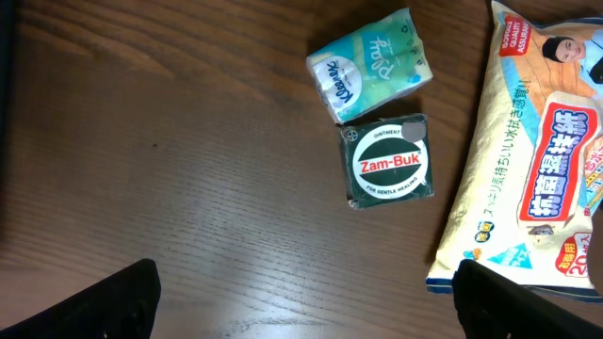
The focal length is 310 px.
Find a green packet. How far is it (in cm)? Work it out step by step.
Pixel: (369, 67)
Edge pixels: (318, 91), (422, 43)
Size in pixels = √((422 - 318)² + (91 - 43)²) = 115 px
True size ≈ 7.6 cm
Distance = focal length × true size / size in pixels = 310 × 7.6 / 115 = 20.5 cm
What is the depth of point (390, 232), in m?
0.26
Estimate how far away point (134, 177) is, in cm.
24.5
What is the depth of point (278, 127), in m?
0.24
